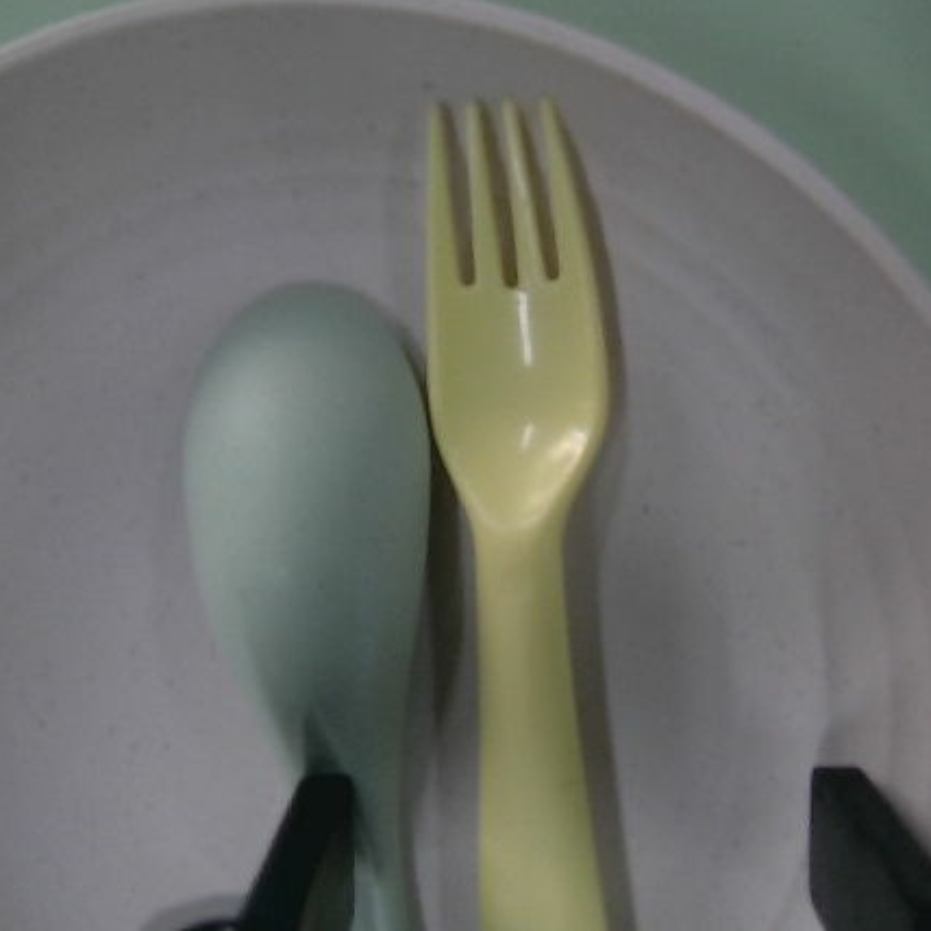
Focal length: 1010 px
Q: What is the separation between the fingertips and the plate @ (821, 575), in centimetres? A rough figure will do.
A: 5
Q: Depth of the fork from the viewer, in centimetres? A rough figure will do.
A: 14
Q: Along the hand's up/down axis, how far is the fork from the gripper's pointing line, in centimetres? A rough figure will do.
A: up 7
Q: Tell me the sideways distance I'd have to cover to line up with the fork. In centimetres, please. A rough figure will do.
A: left 1
